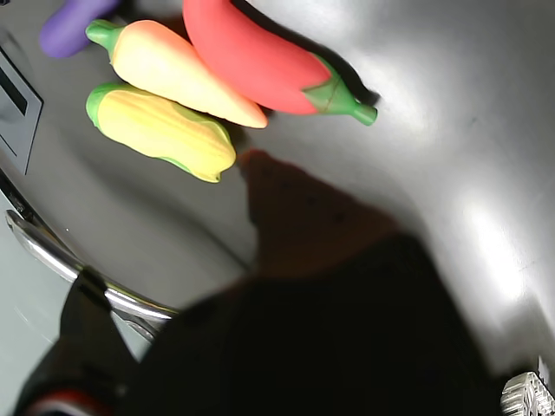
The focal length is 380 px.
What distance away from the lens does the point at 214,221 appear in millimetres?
324

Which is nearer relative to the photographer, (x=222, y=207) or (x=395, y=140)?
(x=395, y=140)

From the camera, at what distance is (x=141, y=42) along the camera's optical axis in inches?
8.00

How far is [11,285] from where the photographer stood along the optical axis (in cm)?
47.3

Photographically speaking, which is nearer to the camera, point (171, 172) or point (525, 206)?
point (525, 206)

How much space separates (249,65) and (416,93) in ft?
0.327

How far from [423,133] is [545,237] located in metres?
0.133

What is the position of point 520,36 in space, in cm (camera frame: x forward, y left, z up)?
(15.0, -14.5, 10.0)

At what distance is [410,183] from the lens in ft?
0.785

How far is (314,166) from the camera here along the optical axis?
0.853 feet

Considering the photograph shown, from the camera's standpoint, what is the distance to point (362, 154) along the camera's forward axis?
241 millimetres

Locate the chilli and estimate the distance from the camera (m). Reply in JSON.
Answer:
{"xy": [256, 61], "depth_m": 0.193}

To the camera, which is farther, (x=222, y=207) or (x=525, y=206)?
(x=222, y=207)

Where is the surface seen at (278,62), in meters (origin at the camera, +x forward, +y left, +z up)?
(0.192, -0.006, 0.080)

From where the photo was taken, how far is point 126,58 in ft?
0.683

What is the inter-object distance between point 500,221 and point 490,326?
12.8 cm

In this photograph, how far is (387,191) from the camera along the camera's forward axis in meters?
0.250

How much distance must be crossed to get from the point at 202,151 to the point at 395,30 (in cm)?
14.6
